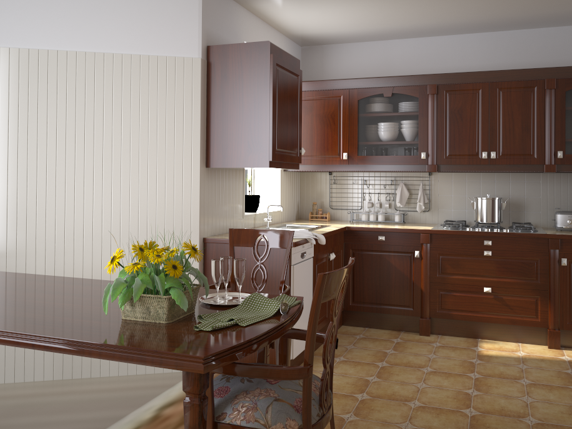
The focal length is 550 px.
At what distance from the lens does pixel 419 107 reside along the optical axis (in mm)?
4331

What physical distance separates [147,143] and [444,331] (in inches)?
103

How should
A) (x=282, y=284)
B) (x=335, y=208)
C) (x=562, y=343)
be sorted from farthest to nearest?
(x=335, y=208) → (x=562, y=343) → (x=282, y=284)

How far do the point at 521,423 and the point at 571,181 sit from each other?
7.77 ft

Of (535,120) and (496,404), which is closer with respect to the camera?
(496,404)

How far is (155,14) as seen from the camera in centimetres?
335

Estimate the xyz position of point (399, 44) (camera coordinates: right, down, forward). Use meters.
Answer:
(1.01, -1.51, 4.81)

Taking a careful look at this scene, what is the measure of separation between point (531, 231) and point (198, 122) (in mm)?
2536

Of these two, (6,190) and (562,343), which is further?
(562,343)

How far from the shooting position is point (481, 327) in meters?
4.18

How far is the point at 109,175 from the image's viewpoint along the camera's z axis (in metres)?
3.35

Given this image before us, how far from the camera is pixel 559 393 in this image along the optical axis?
315 centimetres

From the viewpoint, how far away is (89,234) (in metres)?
3.35

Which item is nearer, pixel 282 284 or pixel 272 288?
pixel 282 284

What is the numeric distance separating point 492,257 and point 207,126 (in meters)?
2.30

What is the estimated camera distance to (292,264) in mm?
3371

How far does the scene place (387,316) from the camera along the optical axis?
174 inches

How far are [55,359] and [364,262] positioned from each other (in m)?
2.31

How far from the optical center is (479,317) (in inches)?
164

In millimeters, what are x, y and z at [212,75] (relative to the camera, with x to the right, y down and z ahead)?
(-469, -881, 3470)

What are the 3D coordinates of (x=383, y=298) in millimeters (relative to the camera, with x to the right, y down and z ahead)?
(771, 661, 4412)

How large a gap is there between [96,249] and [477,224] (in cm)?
280

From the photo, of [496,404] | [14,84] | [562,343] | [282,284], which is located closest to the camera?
[282,284]
